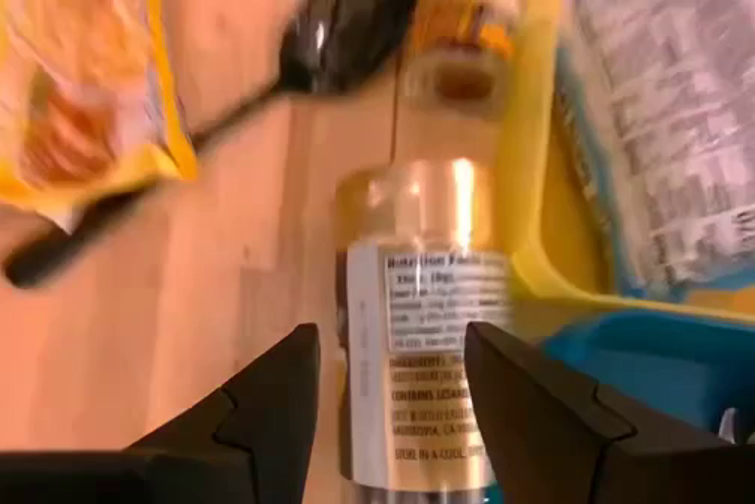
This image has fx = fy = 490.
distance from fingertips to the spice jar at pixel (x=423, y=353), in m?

0.031 meters

